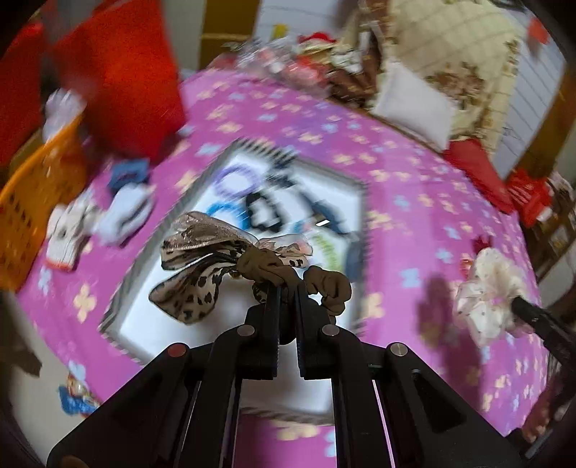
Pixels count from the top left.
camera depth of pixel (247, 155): 0.348m.
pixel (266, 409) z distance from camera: 0.152m.
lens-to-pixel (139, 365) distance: 0.151m.
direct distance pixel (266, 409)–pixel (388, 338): 0.159m.
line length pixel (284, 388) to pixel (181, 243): 0.160m.
